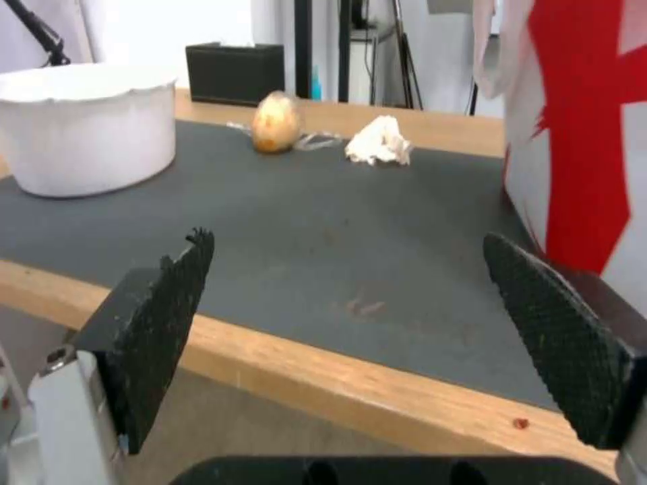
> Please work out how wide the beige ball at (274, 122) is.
0.078 m.
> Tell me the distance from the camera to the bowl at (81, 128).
0.362 m.
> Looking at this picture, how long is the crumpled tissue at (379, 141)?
0.087 m.
